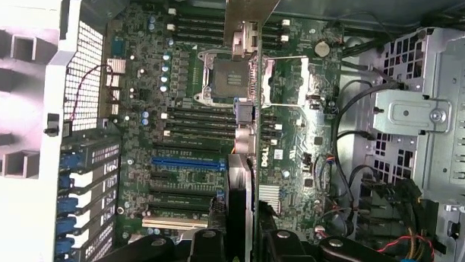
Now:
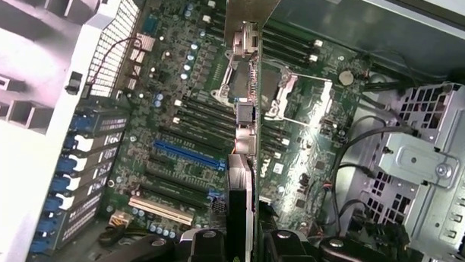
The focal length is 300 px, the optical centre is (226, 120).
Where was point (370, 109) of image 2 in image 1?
[353, 73]
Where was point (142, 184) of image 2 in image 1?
[150, 203]
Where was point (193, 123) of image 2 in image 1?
[184, 132]
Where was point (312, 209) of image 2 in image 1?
[322, 185]
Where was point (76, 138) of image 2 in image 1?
[71, 176]
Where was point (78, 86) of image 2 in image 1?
[57, 126]
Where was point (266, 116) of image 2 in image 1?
hidden
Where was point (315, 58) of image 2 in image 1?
[287, 37]
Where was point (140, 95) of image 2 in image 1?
[126, 118]
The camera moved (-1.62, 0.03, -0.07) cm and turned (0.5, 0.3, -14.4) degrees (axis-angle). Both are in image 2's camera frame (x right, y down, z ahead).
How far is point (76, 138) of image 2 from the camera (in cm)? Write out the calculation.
Match in image 1: (71, 176)
Lens distortion: small
Corrected for the turn = (71, 176) rotated by (-0.5, -0.3, 14.4) degrees = (59, 138)
Shift in x = 59 - 76 = -17 px
Pixels from centre = 59 - 226 = -167 px
Depth = (focal length · move right - pixels from centre · move ahead) / shift = (300 · (-1.62) - (-167) · (-0.07)) / (-17) = (-486 - 11.69) / (-17) = -497.69 / (-17) = 29.3 cm
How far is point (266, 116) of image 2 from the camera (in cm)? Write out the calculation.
Match in image 1: hidden, so can't triangulate
Depth by eye ≈ 40.1 cm
